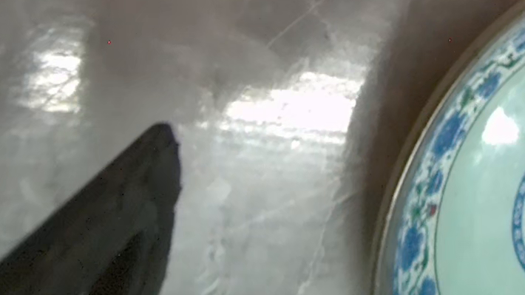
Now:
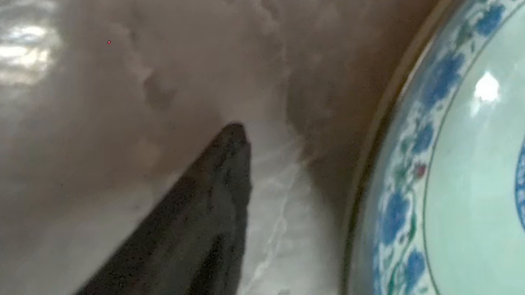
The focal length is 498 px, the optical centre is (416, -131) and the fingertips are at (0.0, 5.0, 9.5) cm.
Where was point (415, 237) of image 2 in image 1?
[427, 266]
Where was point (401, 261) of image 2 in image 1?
[416, 285]
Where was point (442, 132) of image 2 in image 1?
[450, 177]
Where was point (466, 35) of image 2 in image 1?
[469, 97]
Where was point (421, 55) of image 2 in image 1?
[433, 113]
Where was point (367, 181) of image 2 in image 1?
[389, 215]
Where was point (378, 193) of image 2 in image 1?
[398, 226]
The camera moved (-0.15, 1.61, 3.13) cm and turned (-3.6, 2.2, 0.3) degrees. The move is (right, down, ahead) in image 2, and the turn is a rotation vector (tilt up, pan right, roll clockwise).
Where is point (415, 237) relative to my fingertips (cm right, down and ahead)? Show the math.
In image 1: (427, 266)
Lens distortion: small, but non-square pixels can throw off triangulation
Estimated depth ≈ 11.6 cm
Right of the camera ≈ 0.0 cm
Down from the camera ≈ 8.0 cm
Offset = (right, down, depth) - fingertips = (0.0, 8.0, 11.6) - (0.0, 5.0, 9.5) = (0.0, 3.0, 2.1) cm
If I closed now, would that point be between the fingertips? no
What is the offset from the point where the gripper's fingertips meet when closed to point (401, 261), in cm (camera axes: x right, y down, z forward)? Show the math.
In image 1: (416, 285)
Lens distortion: small, but non-square pixels can throw off triangulation
Estimated depth ≈ 11.3 cm
Right of the camera ≈ -0.3 cm
Down from the camera ≈ 8.3 cm
Offset = (right, down, depth) - fingertips = (-0.3, 8.3, 11.3) - (0.0, 5.0, 9.5) = (-0.3, 3.3, 1.8) cm
If I closed now, would that point be between the fingertips? no
